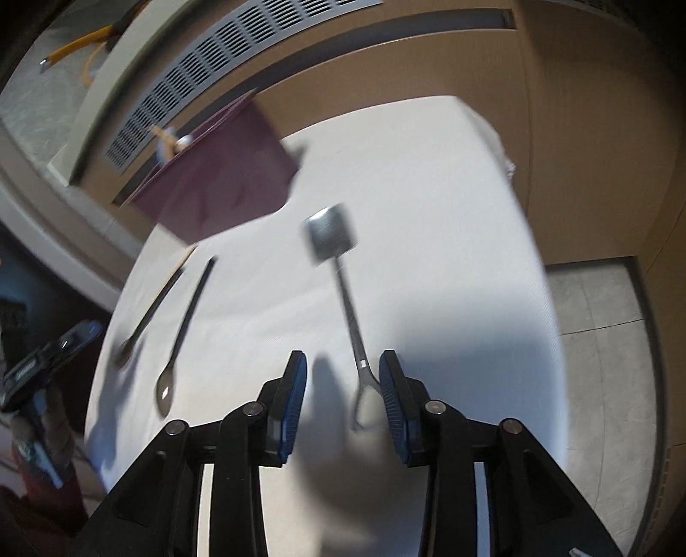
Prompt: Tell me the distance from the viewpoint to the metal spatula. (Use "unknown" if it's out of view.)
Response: 0.185 m.

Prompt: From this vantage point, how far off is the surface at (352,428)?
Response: 0.114 m.

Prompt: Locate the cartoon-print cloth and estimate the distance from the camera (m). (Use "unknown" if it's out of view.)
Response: unknown

